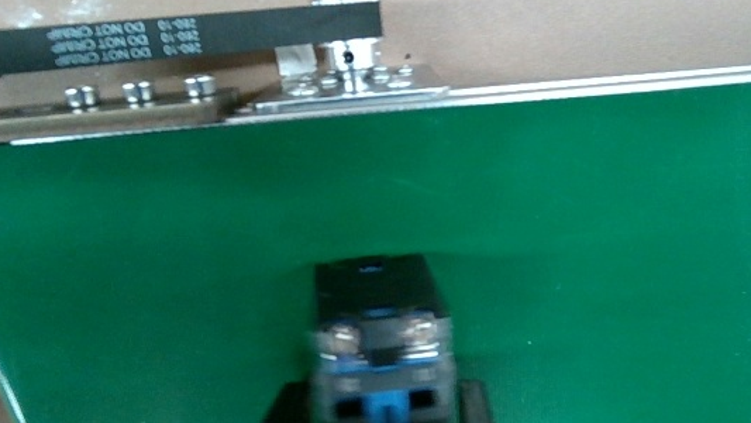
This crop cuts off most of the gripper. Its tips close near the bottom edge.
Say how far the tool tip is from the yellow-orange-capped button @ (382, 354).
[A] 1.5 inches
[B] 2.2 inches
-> B
